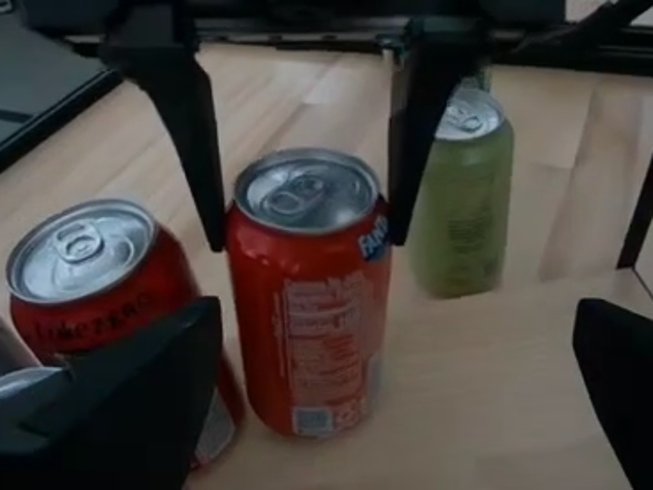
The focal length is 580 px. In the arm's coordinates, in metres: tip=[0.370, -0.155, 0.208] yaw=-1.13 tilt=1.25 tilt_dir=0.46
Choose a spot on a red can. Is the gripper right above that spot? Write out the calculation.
Red can: pixel (308, 302)
Going straight down, the gripper lands: below the image
Error right in the image ~ -0.029 m
Error up in the image ~ 0.070 m
Image right, in the arm's axes = (cos(yaw), sin(yaw)) = (cos(-1.13), sin(-1.13)) = (0.427, -0.904)
Image up, in the arm's axes = (-sin(yaw), cos(yaw)) = (0.904, 0.427)
Move = error right * image right + error up * image up = -0.029 * (0.427, -0.904) + 0.070 * (0.904, 0.427) = (0.051, 0.056) m
New position = tip + move = (0.370, -0.155) + (0.051, 0.056) = (0.421, -0.099) m
Length of the move = sqrt(0.051**2 + 0.056**2) = 0.076 m
Lined up (within 0.02 m)? 0.076 >= 0.02, so no
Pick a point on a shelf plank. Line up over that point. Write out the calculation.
Shelf plank: pixel (491, 400)
Going straight down, the gripper lands: below the image
Error right in the image ~ 0.048 m
Error up in the image ~ 0.095 m
Image right, in the arm's axes = (cos(yaw), sin(yaw)) = (cos(-1.13), sin(-1.13)) = (0.427, -0.904)
Image up, in the arm's axes = (-sin(yaw), cos(yaw)) = (0.904, 0.427)
Move = error right * image right + error up * image up = 0.048 * (0.427, -0.904) + 0.095 * (0.904, 0.427) = (0.106, -0.003) m
New position = tip + move = (0.370, -0.155) + (0.106, -0.003) = (0.476, -0.158) m
Length of the move = sqrt(0.106**2 + (-0.003)**2) = 0.106 m
Lined up to begin with (within 0.02 m)? 0.106 >= 0.02, so no
